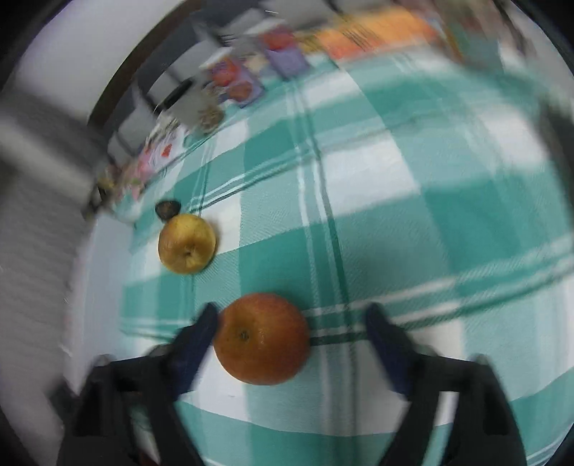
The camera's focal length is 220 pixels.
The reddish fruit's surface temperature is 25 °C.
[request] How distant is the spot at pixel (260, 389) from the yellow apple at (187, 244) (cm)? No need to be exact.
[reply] 15 centimetres.
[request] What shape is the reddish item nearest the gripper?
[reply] Round, like a ball
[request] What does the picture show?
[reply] A gripper's dark fingers reach over a checked tablecloth with a few round, fruit-like items on it.
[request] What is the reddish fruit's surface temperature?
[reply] 25 °C
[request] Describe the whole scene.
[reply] A table is covered with a green and white checked cloth, and a reddish round fruit sits between two blurry black gripper fingers. A yellowish fruit and a small dark item lie further back. Blurry containers and an orange item stand along the far edge.
